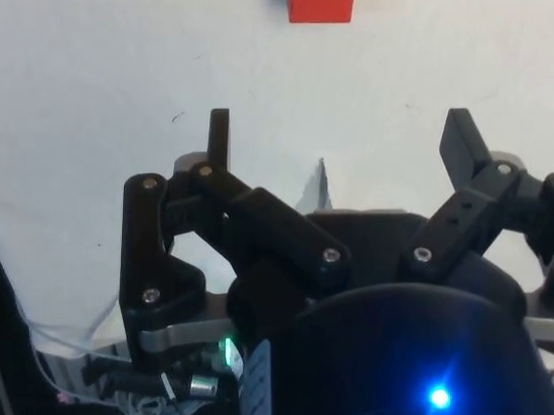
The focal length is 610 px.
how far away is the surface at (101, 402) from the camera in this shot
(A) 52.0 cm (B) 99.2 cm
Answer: (B)
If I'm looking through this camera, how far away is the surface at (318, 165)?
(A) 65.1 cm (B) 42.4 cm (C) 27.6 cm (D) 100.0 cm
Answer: (A)
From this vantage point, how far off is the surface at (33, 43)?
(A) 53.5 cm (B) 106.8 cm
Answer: (A)
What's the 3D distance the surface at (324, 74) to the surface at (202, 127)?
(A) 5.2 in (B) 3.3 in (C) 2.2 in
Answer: (A)
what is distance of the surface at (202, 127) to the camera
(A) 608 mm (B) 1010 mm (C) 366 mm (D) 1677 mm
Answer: (A)
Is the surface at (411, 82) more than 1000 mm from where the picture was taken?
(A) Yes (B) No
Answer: (B)
